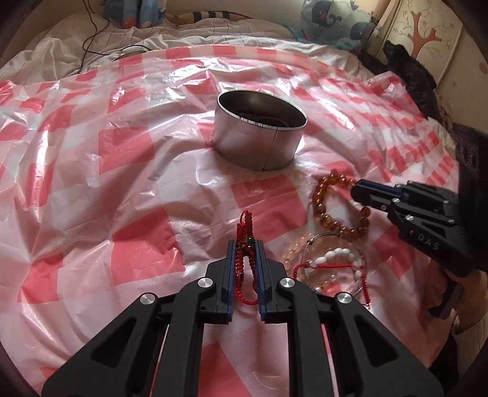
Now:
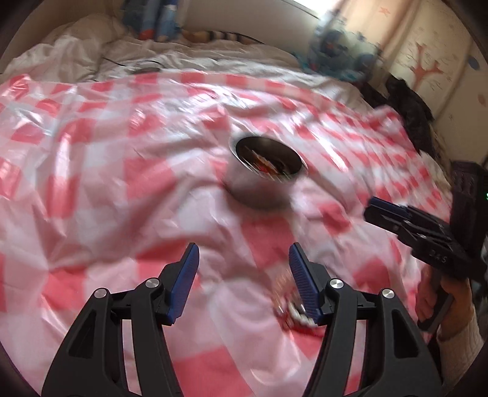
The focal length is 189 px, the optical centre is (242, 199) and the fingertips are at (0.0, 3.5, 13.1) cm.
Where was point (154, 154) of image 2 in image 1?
[132, 124]
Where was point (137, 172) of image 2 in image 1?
[113, 144]
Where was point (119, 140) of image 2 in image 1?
[97, 118]
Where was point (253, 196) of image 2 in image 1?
[247, 156]
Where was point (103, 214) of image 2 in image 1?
[75, 192]
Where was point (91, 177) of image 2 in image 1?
[66, 157]
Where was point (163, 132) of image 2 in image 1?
[144, 102]
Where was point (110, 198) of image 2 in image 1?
[83, 174]
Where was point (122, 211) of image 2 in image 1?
[95, 187]
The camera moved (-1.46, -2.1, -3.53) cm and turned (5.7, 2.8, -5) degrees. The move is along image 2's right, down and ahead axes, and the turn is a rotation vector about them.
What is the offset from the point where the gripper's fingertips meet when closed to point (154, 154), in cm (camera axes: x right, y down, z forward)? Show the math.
Same point in image 1: (132, 124)
Lens distortion: too large to triangulate
Depth by eye ≈ 20.3 cm
Right of the camera ≈ -10.5 cm
Down from the camera ≈ -5.4 cm
Offset = (right, down, depth) - fingertips = (-10.5, -5.4, 20.3) - (0.0, 3.5, 13.1) = (-10.5, -8.9, 7.2) cm
Between the fingers? no
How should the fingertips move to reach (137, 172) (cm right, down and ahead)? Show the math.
Same point in image 1: (113, 144)
Lens distortion: too large to triangulate
Depth by eye ≈ 18.0 cm
Right of the camera ≈ -11.4 cm
Down from the camera ≈ -3.0 cm
Offset = (right, down, depth) - fingertips = (-11.4, -3.0, 18.0) - (0.0, 3.5, 13.1) = (-11.4, -6.5, 4.9) cm
Between the fingers? no
